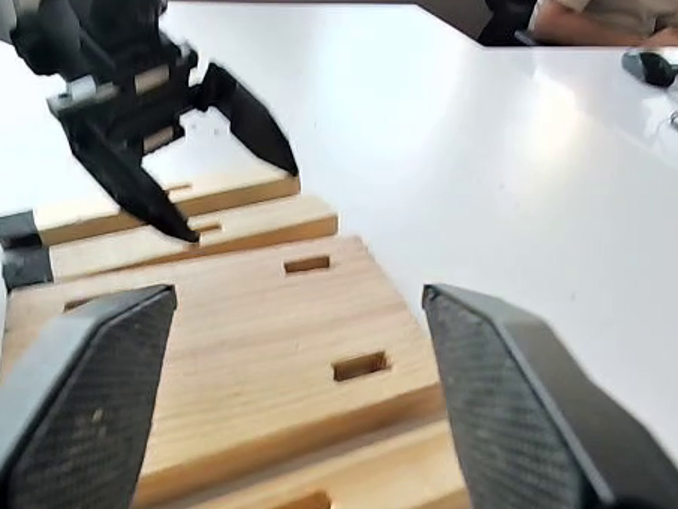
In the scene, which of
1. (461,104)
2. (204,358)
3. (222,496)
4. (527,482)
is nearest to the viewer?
(527,482)

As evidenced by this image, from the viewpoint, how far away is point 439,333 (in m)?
0.095

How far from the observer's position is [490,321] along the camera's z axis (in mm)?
75

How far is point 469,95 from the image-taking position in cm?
64.6

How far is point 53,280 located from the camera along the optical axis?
0.915ft

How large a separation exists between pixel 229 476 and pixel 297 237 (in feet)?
0.603

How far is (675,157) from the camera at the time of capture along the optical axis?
0.575 metres

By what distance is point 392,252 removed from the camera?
370 millimetres

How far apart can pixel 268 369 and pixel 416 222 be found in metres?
0.216

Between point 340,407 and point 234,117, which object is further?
point 234,117

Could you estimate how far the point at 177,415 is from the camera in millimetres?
213

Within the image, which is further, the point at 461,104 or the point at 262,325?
the point at 461,104

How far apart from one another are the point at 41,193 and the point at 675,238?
0.560 metres

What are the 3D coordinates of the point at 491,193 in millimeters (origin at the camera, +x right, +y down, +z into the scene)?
(149, -59, 457)

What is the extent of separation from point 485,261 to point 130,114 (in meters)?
0.279

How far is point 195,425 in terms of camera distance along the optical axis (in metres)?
0.211

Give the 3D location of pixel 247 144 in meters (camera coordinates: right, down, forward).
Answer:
(-0.059, -0.071, 0.293)

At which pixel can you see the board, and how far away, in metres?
(222, 349), 0.246 metres
